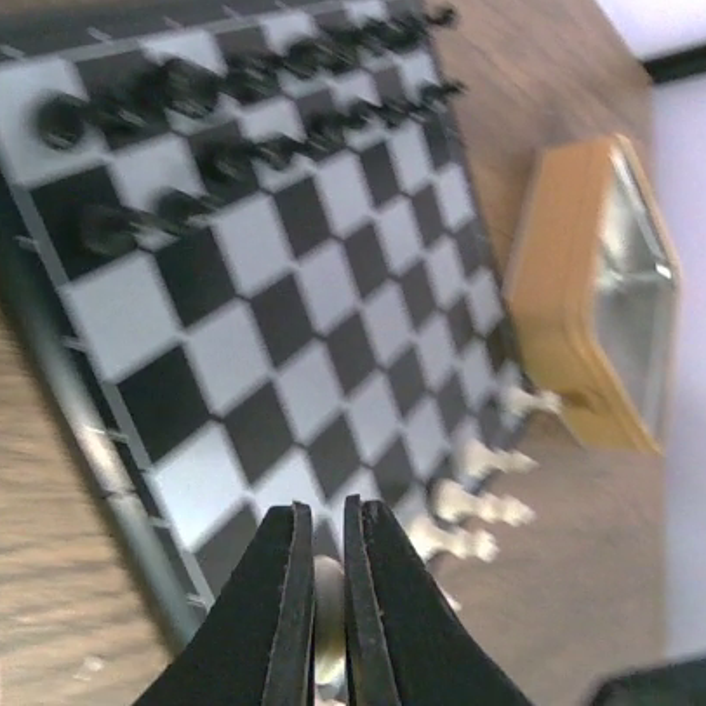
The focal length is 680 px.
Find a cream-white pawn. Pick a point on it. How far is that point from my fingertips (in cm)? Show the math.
Where the fingertips would meet: at (329, 542), depth: about 9.5 cm
Cream-white pawn: at (479, 461), depth: about 36.4 cm
Forward = object depth - fingertip depth = 36.4 - 9.5 = 26.9 cm
Right of the fingertips: about 8.2 cm
Down from the fingertips: about 5.5 cm
Straight-line distance = sqrt(forward^2 + right^2 + down^2) = sqrt(26.9^2 + 8.2^2 + 5.5^2) = 28.7 cm
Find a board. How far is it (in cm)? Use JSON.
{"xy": [308, 348], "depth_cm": 28.0}
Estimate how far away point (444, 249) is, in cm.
37.2
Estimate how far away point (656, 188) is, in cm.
79.3
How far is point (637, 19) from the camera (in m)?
0.75
